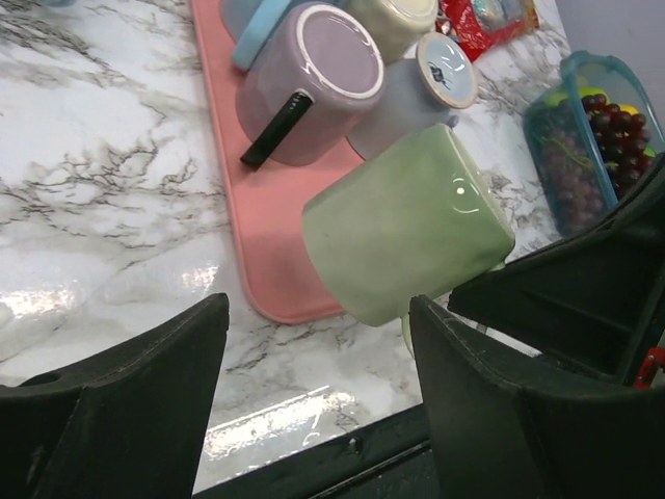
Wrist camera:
For this photo, is pixel (529, 277) or pixel (148, 379) closer to the camera? Reply in plain English.

Of pixel (529, 277) and pixel (148, 379), nearest the camera position is pixel (148, 379).

Say the depth of pixel (387, 243). Reply in plain English.

Pixel (387, 243) sits 195 millimeters from the camera.

Which is closer: pixel (459, 292), pixel (500, 389)? Reply in plain English.

In the depth comparison of pixel (459, 292) and pixel (500, 389), the closer one is pixel (500, 389).

